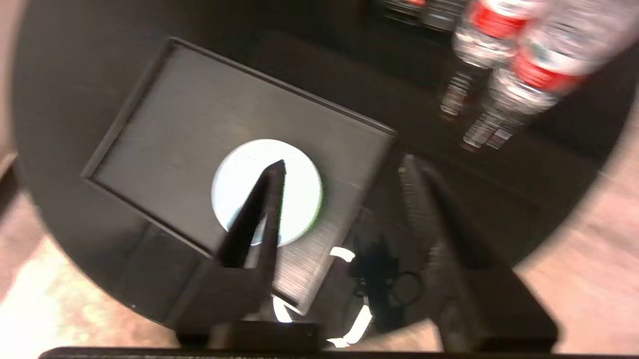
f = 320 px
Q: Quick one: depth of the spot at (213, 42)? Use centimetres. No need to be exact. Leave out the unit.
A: 50
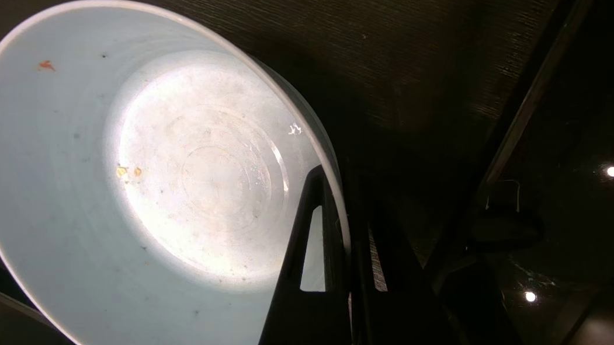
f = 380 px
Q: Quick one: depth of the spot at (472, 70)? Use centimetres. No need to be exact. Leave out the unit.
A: 14
